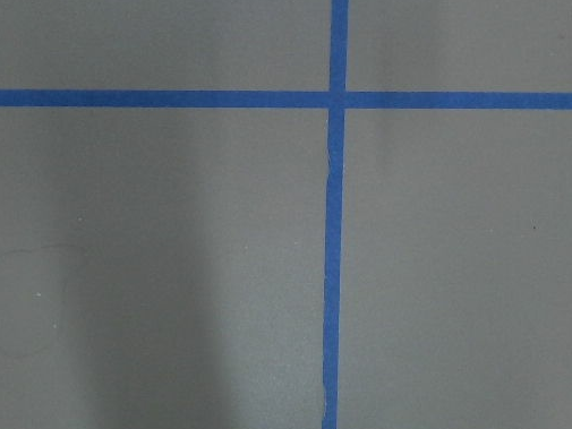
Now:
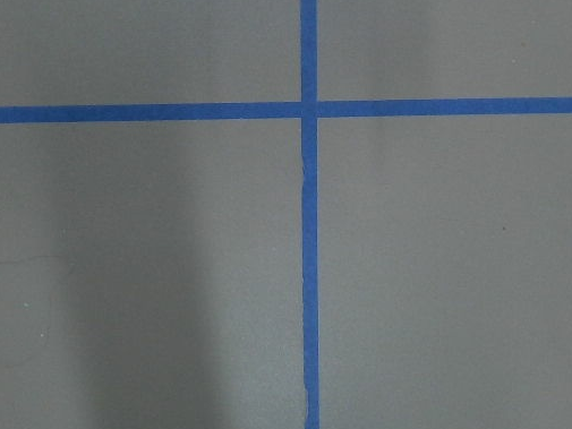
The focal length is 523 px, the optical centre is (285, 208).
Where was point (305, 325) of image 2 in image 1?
[325, 322]
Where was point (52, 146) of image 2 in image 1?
[69, 131]
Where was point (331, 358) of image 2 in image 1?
[351, 356]
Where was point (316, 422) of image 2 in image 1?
[333, 421]
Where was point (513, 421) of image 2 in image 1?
[534, 424]
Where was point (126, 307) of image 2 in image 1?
[141, 299]
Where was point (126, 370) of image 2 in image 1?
[140, 364]
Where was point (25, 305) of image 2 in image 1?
[37, 295]
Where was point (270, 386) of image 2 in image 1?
[287, 384]
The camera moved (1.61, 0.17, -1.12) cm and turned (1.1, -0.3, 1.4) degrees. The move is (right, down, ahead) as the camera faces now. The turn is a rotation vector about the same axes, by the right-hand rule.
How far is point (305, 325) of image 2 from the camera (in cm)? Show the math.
Same point in image 1: (325, 322)
Lens distortion: small
With the camera's turn undone = (325, 322) rotated by (-1.1, 0.3, -1.4) degrees = (331, 332)
Disparity in x = 331 − 305 = 26 px
Pixels from centre = 331 − 285 = 46 px
Depth = (focal length × move right − pixels from centre × move ahead) ÷ disparity = (523 × 1.61 − 46 × (-1.12)) ÷ 26 = (842.03 − (-51.52)) ÷ 26 = 893.55 ÷ 26 = 34.4 cm
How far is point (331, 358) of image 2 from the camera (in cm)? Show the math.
Same point in image 1: (351, 356)
Lens distortion: small
With the camera's turn undone = (351, 356) rotated by (-1.1, 0.3, -1.4) degrees = (358, 365)
Disparity in x = 358 − 331 = 27 px
Pixels from centre = 358 − 285 = 73 px
Depth = (focal length × move right − pixels from centre × move ahead) ÷ disparity = (523 × 1.61 − 73 × (-1.12)) ÷ 27 = (842.03 − (-81.76)) ÷ 27 = 923.79 ÷ 27 = 34.2 cm
